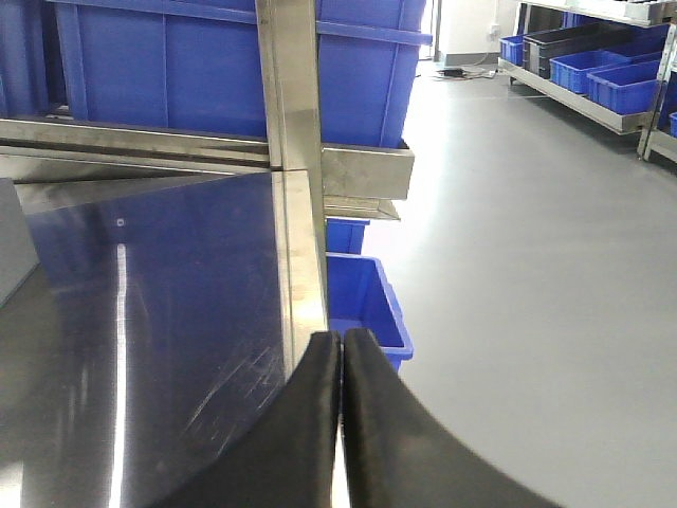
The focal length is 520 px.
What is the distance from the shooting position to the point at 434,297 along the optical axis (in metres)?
1.733

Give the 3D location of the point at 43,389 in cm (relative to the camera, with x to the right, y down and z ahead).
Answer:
(-18.0, 9.2, 32.2)

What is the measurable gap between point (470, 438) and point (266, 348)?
3.328 ft

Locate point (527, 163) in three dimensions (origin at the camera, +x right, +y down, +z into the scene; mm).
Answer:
(1011, -404, 2843)

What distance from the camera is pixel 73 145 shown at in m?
0.657

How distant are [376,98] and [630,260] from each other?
5.215 feet

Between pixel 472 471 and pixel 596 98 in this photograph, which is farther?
pixel 596 98

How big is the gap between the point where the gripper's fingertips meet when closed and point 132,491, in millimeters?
198

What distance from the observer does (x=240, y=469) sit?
6.7cm

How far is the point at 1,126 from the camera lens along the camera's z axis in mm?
636

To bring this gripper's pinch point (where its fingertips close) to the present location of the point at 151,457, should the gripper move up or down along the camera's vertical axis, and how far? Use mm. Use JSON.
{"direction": "down", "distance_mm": 86}

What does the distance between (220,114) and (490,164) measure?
2.364 metres

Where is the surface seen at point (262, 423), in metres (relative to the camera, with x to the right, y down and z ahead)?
(-0.012, 0.028, 0.080)

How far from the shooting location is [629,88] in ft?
9.228

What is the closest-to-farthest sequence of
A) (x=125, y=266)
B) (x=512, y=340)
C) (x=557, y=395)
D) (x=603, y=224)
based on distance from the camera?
(x=125, y=266) < (x=557, y=395) < (x=512, y=340) < (x=603, y=224)

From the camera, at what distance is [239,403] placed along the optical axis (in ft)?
1.025

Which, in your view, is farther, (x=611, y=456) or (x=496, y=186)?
(x=496, y=186)

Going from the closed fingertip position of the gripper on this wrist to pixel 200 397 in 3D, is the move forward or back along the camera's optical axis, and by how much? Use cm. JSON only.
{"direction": "forward", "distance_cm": 19.6}

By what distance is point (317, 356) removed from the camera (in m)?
0.102

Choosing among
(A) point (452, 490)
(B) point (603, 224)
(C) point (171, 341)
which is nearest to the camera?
(A) point (452, 490)

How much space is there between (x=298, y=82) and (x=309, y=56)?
0.030m

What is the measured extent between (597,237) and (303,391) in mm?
2231

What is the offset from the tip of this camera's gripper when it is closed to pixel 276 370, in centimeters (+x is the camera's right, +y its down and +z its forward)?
(-4.0, 5.5, 21.5)

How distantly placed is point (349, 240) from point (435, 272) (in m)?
0.616

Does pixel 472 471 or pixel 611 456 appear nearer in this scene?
pixel 472 471

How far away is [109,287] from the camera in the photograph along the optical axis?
1.381 feet

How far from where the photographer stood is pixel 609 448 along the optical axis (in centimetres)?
119.7
